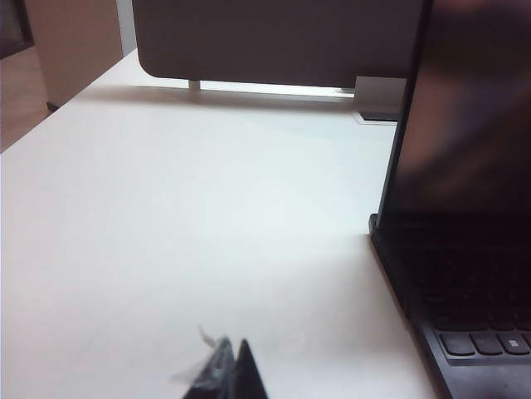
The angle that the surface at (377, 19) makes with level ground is 86 degrees.
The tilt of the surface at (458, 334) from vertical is 88 degrees.
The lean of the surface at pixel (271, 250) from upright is 90 degrees.
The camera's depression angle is 32 degrees.
